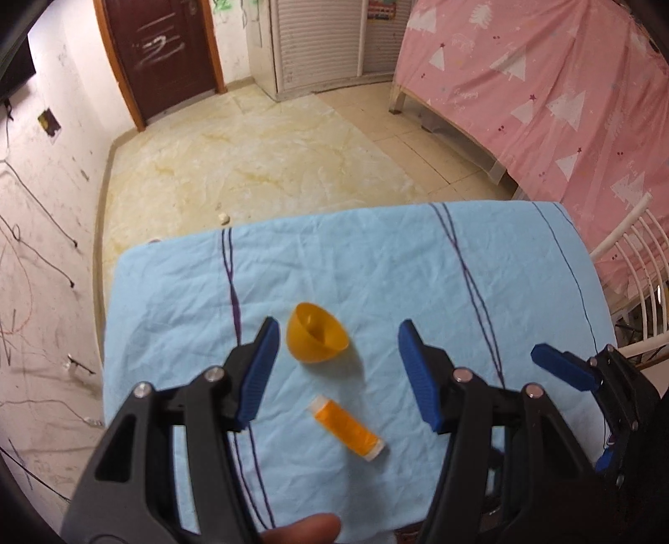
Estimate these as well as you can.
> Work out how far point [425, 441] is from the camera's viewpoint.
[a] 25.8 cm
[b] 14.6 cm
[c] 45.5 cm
b
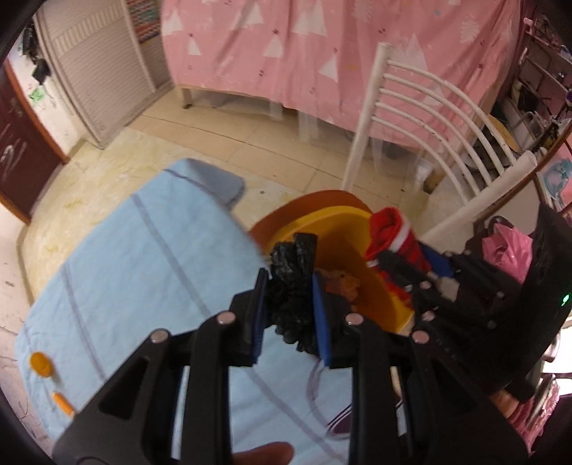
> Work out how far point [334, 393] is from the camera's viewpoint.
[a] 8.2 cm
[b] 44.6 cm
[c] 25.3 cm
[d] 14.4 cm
d
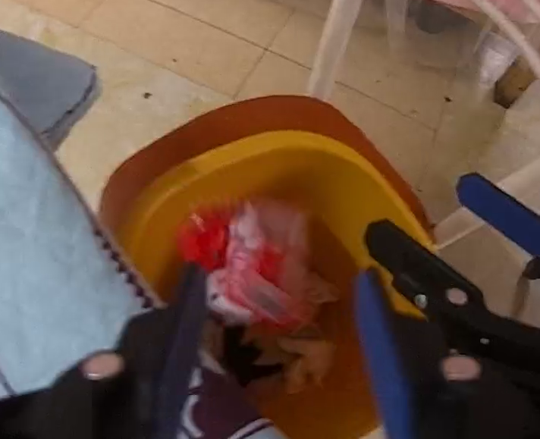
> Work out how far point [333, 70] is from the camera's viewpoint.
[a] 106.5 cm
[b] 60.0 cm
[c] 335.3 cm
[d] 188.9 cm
b
